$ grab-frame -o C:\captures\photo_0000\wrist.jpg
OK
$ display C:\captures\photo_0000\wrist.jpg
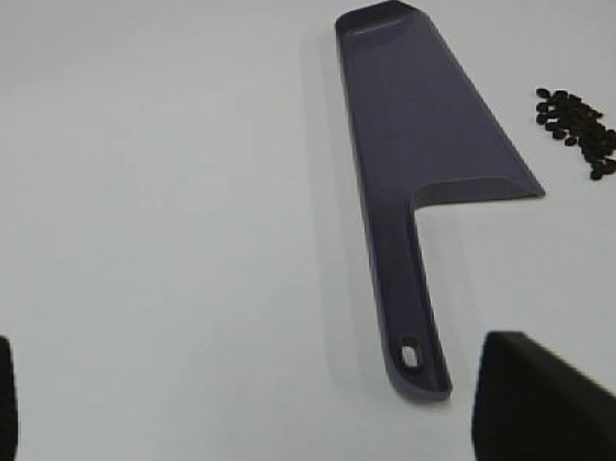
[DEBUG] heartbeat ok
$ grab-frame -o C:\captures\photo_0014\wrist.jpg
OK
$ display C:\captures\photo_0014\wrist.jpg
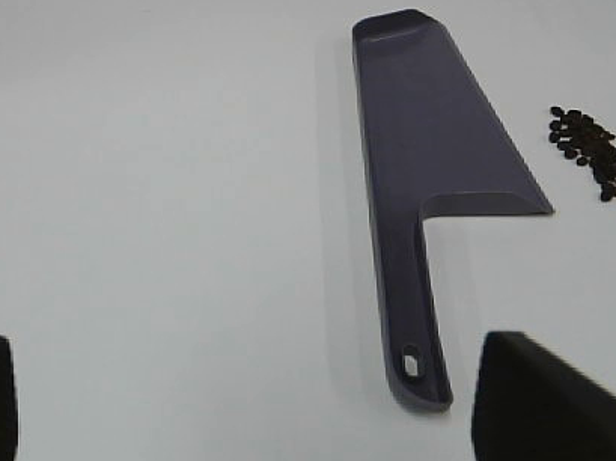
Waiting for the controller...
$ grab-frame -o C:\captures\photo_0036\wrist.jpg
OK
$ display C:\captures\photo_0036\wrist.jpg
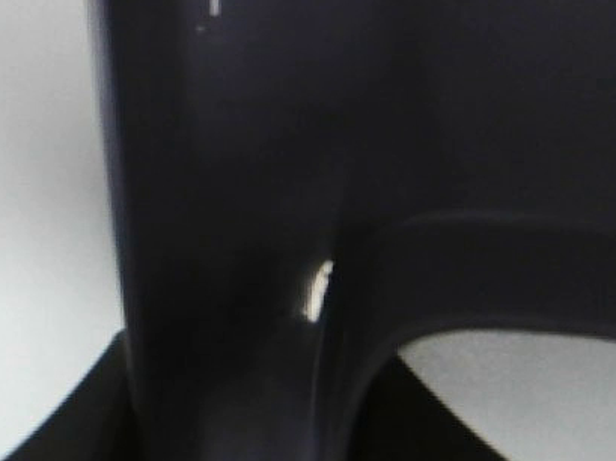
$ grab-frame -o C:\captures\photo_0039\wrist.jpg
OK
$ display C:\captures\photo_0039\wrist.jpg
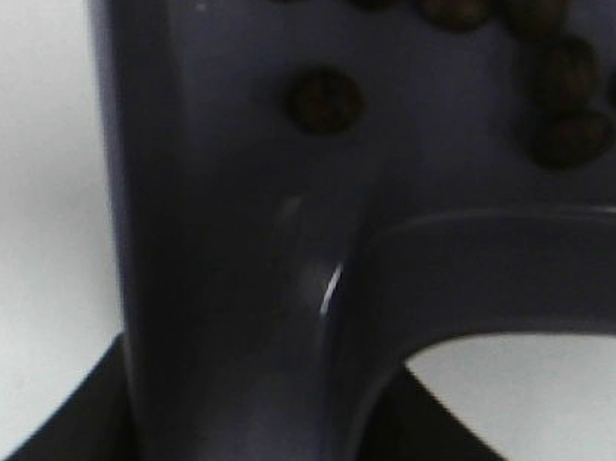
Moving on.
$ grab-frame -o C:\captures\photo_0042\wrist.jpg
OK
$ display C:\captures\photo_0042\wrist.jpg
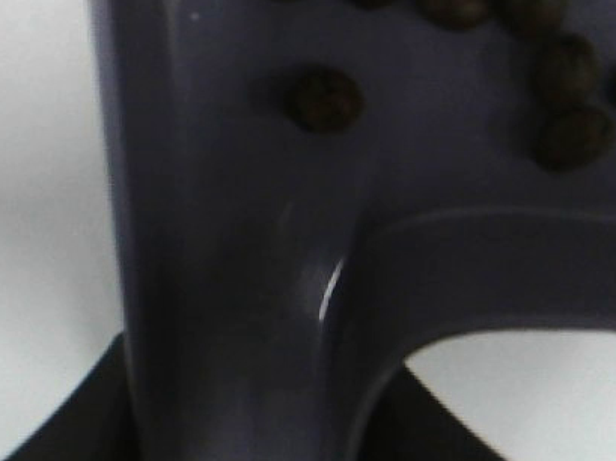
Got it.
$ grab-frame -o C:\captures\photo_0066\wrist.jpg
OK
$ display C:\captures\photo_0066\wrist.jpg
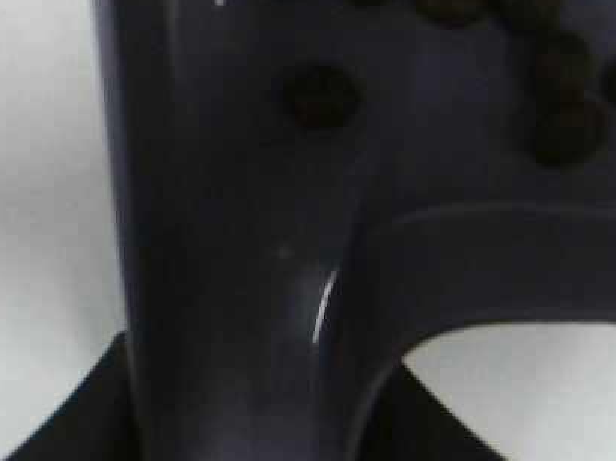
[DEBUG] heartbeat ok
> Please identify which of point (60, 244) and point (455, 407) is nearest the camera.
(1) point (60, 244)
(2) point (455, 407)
1
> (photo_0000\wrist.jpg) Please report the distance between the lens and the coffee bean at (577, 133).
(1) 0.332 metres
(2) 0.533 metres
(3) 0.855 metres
2
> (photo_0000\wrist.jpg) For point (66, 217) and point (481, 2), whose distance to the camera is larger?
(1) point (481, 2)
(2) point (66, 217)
1
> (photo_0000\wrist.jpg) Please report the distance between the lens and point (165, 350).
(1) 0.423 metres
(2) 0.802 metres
1
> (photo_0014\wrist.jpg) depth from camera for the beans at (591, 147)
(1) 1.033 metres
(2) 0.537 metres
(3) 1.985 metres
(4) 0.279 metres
2
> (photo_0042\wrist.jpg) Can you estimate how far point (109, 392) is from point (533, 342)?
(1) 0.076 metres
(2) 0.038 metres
1
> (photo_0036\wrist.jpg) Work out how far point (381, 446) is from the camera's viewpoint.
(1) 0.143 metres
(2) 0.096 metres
2
